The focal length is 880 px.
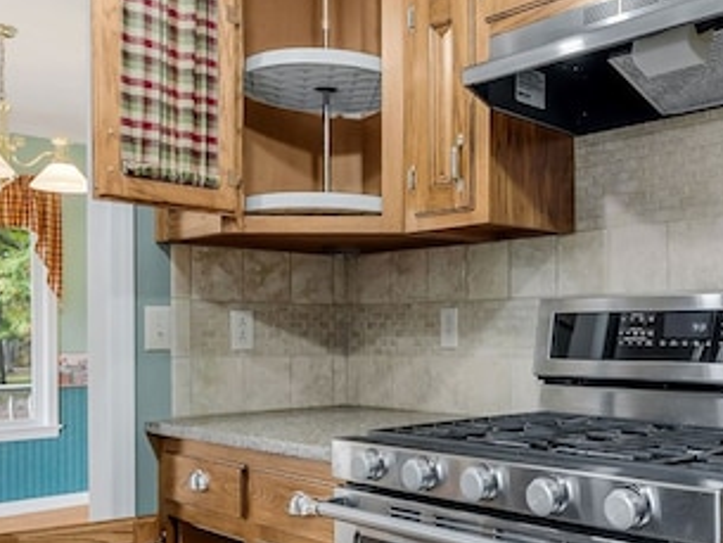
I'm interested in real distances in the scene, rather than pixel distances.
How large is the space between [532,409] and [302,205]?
744 mm

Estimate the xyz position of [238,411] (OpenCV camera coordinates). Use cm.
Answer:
(-34, 40, 253)

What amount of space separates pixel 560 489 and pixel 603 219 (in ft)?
3.19

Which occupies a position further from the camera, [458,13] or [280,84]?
[280,84]

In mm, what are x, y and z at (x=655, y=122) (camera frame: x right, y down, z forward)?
(652, -333, 1905)

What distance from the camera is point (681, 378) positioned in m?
1.68

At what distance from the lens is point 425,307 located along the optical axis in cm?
248

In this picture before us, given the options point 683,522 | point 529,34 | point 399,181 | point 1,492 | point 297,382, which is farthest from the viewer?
point 1,492

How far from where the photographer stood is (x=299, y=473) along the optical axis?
1859 mm

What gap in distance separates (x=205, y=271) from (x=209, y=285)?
0.04m

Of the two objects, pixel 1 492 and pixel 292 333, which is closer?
pixel 292 333

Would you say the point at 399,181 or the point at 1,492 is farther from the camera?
the point at 1,492

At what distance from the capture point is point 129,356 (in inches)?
93.2

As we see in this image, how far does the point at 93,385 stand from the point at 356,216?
0.85 meters

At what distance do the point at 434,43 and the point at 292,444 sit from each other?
94cm

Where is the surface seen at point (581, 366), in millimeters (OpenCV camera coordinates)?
(489, 210, 1895)

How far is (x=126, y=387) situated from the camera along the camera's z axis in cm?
236

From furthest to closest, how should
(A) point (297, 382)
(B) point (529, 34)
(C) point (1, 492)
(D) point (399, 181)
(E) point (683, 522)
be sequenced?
(C) point (1, 492) > (A) point (297, 382) > (D) point (399, 181) > (B) point (529, 34) > (E) point (683, 522)

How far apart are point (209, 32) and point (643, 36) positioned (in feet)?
3.40

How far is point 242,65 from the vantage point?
217 cm

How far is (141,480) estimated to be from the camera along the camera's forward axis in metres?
2.37

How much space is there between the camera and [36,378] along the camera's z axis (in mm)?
6154

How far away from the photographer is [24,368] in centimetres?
618
